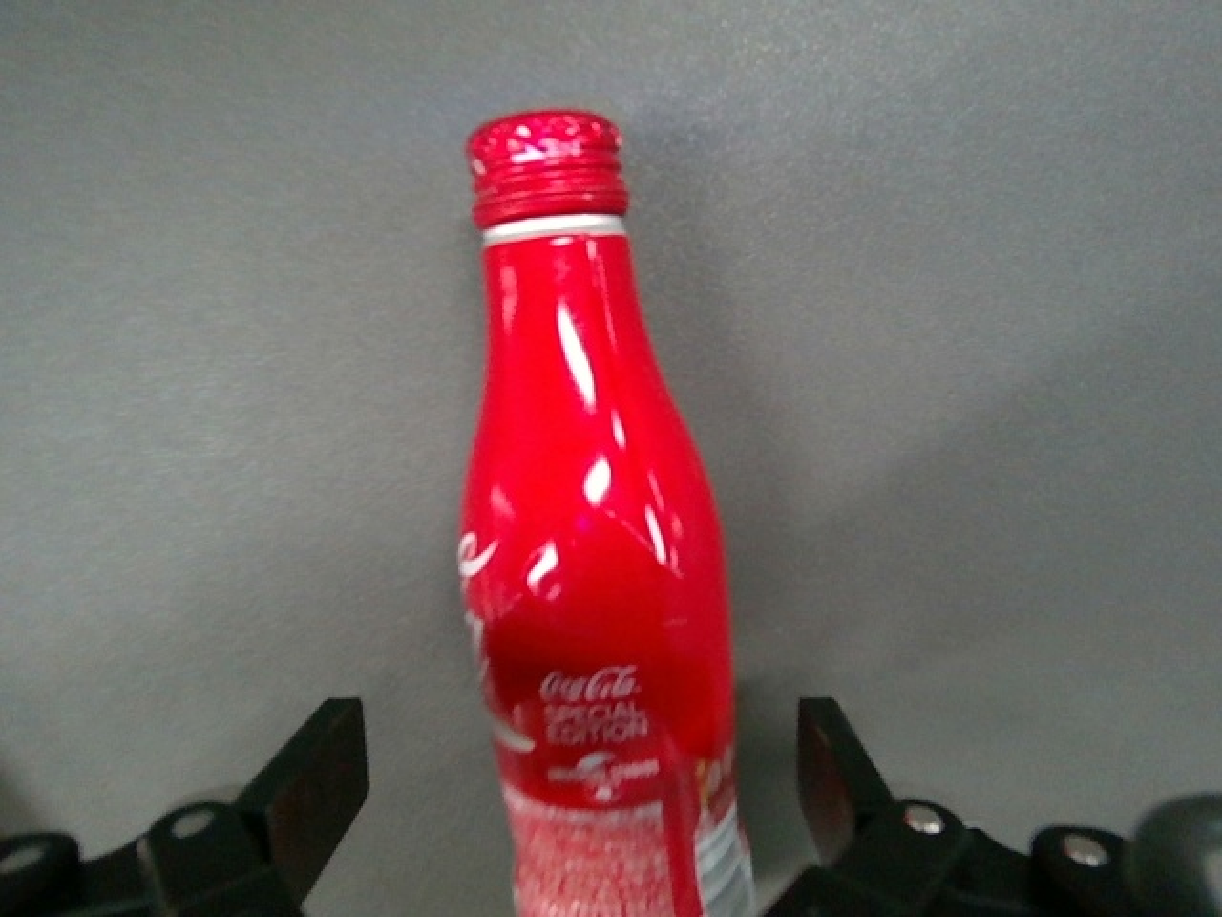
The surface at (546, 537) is 4.6 cm above the table.
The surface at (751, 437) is 0.0 cm above the table.
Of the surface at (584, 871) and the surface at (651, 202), the surface at (584, 871) is higher.
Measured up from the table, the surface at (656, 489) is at 4.2 cm.
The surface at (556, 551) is 4.6 cm above the table.
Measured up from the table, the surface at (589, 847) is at 4.5 cm.
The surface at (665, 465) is 3.9 cm above the table.
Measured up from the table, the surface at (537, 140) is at 3.7 cm.
